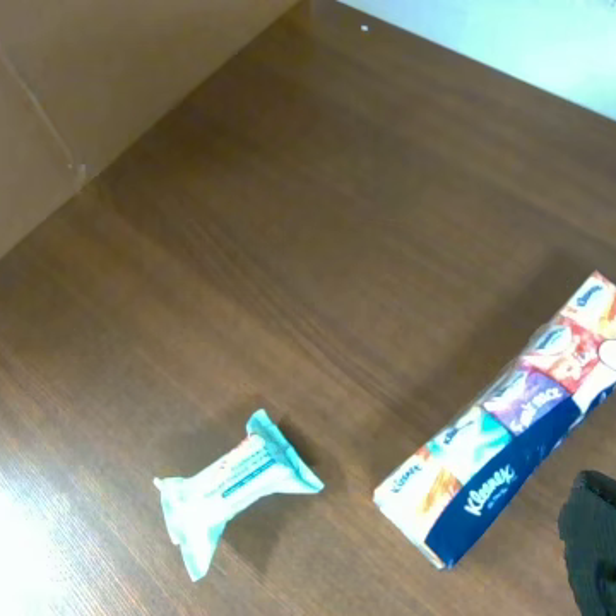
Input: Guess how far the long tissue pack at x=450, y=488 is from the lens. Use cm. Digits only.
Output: 40.3
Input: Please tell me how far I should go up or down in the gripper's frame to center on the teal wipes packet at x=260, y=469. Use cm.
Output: down by 23.4
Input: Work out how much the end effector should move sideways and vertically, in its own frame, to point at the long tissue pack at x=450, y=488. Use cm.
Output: right by 11.4; down by 22.2
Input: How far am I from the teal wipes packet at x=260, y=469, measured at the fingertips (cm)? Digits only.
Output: 35.5
